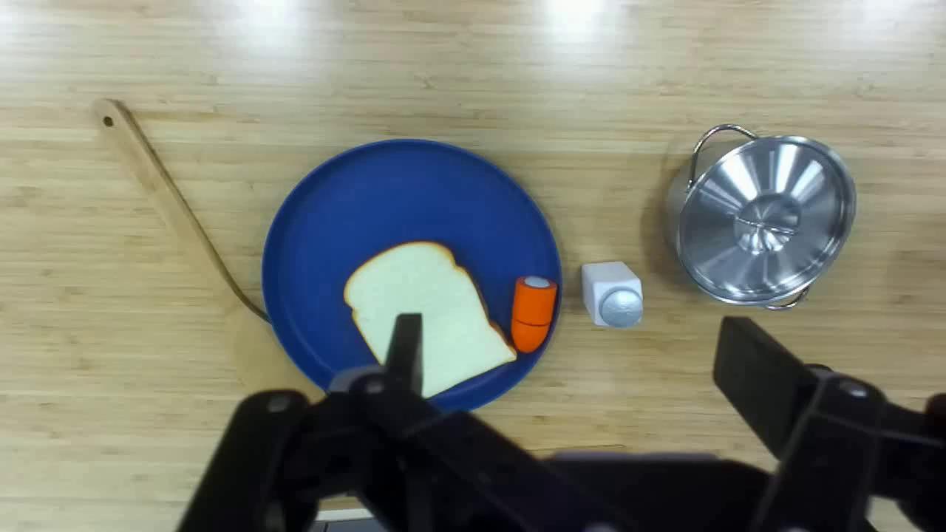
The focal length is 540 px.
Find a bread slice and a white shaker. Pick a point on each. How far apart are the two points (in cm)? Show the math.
Bread slice: pixel (412, 279), depth ≈ 44.1 cm
White shaker: pixel (612, 290), depth ≈ 40.1 cm
Gap in the image plane ≈ 15.3 cm
Depth gap = 44.1 - 40.1 = 4.0 cm
Straight-line distance = √(gap in the image plane² + depth gap²) = √(15.3² + 4.0²) = 15.8 cm
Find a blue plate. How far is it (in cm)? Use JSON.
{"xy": [395, 193], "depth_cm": 43.9}
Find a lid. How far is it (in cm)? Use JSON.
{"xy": [766, 216], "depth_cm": 38.1}
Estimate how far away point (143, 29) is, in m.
0.395
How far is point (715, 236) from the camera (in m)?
0.392
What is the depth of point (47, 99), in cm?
41.2
